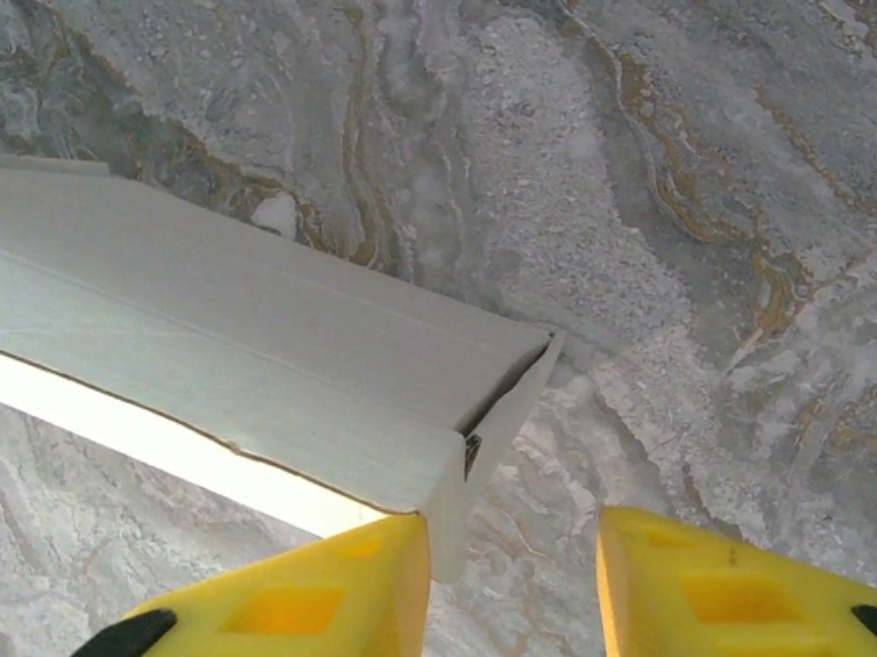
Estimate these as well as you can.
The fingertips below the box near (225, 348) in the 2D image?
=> Yes.
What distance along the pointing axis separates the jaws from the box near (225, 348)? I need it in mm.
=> Something like 48 mm.
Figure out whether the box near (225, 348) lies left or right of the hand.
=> Left, judging by the image.
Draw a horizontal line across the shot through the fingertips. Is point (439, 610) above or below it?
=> Point (439, 610) appears below the fingertips in the shot.
